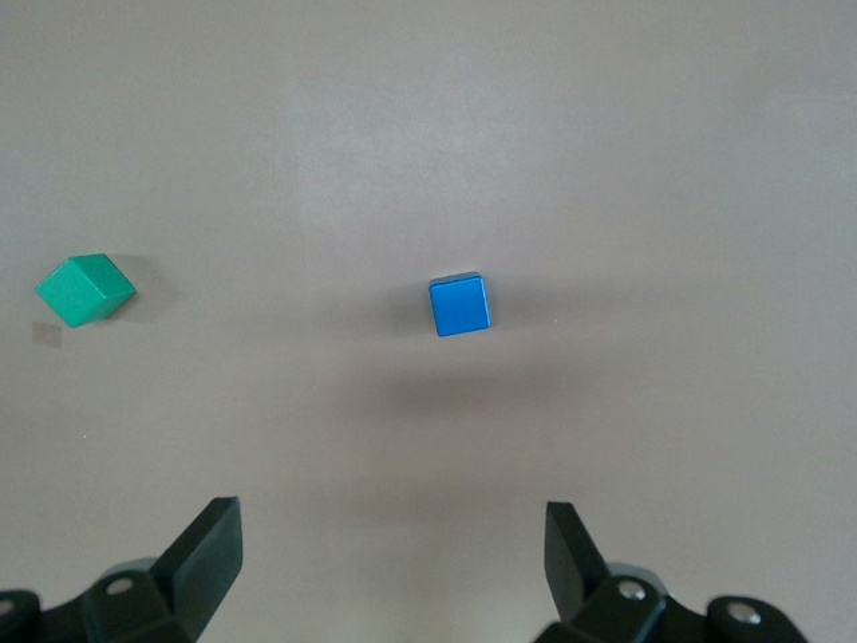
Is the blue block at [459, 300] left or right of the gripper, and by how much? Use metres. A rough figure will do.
right: 0.04 metres

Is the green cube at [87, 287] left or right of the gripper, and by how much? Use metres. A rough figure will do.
left: 0.30 metres

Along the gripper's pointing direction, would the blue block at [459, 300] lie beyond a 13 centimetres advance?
yep

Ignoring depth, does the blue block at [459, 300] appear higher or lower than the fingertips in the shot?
higher

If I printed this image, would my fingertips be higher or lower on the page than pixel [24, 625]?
higher

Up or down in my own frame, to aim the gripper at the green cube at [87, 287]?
up

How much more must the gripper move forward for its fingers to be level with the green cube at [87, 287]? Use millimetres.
321 millimetres

